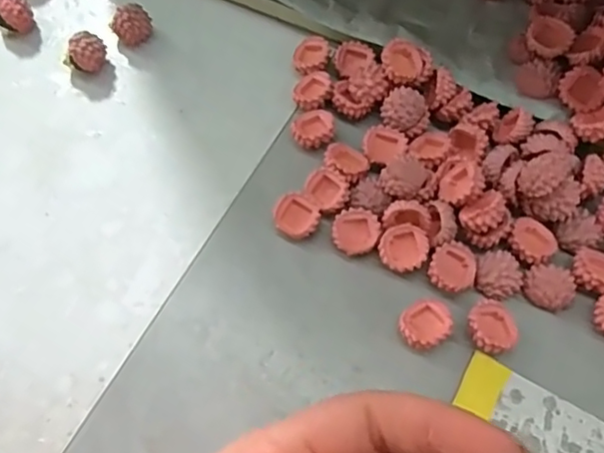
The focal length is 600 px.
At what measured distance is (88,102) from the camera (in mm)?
299

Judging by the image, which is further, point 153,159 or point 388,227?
point 153,159

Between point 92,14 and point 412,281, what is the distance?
22.7cm

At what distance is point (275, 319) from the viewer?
0.818 feet

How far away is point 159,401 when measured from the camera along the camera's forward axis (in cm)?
23.8

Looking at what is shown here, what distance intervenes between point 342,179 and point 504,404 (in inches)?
4.37

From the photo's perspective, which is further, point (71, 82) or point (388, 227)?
point (71, 82)

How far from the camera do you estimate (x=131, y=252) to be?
10.29 inches

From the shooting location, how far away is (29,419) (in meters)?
0.234

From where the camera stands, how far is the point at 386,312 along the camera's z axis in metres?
0.251

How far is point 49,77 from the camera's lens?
0.303m

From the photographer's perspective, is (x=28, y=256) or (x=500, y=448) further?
(x=28, y=256)

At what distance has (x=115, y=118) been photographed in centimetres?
29.5

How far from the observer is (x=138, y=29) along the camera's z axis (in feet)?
1.000

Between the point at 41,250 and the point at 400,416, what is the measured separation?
0.174m

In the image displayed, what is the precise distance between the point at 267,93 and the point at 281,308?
11.0 centimetres

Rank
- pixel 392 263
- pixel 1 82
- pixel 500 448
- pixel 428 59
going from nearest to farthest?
pixel 500 448 < pixel 392 263 < pixel 428 59 < pixel 1 82

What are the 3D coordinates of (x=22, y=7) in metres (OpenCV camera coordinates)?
(-0.146, -0.115, 0.309)

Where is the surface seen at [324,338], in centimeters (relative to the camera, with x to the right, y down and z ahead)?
(0.9, 4.6, 24.7)

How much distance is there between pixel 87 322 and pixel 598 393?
205mm

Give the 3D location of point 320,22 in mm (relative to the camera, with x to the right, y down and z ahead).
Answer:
(10, -104, 303)

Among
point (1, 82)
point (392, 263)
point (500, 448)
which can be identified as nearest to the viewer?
point (500, 448)

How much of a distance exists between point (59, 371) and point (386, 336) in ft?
0.435
